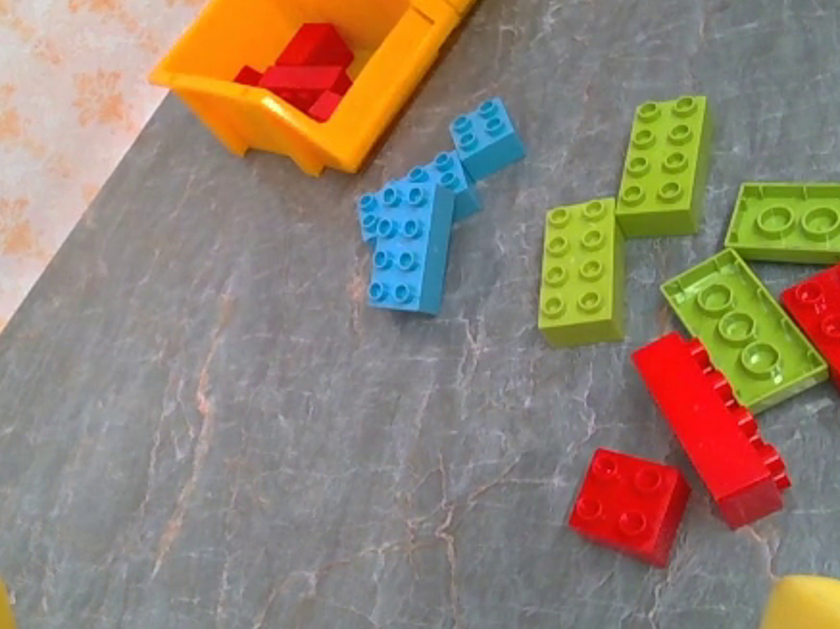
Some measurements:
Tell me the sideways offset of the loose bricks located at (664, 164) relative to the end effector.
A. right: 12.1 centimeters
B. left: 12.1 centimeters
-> A
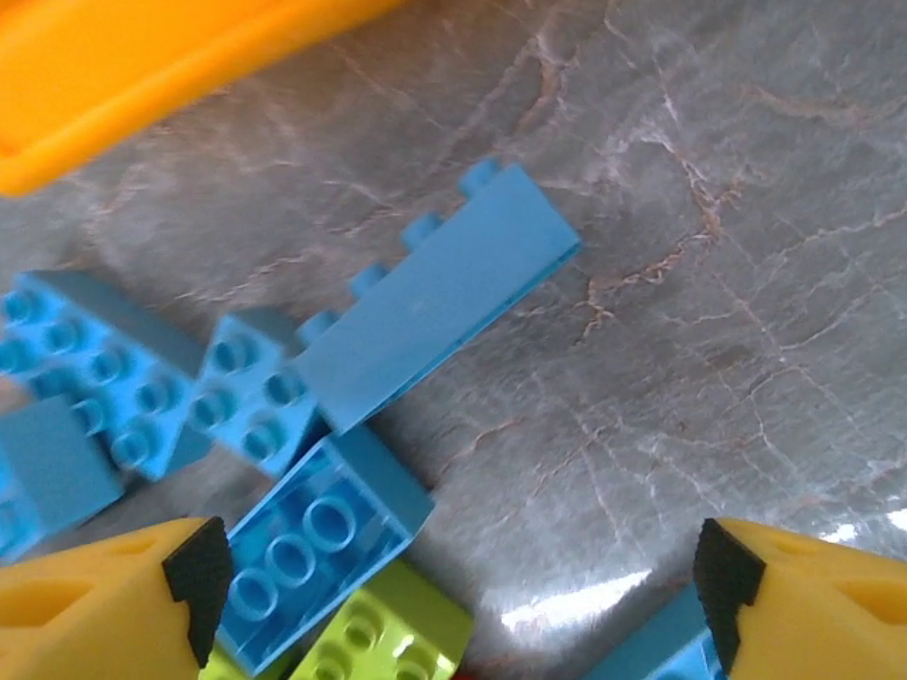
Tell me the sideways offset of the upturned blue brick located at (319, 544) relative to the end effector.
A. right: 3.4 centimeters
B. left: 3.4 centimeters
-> B
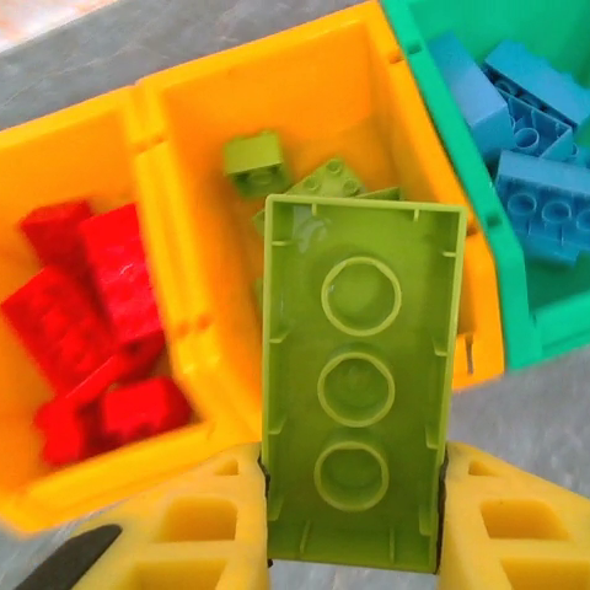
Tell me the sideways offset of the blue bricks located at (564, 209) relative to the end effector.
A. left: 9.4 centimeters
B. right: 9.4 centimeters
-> B
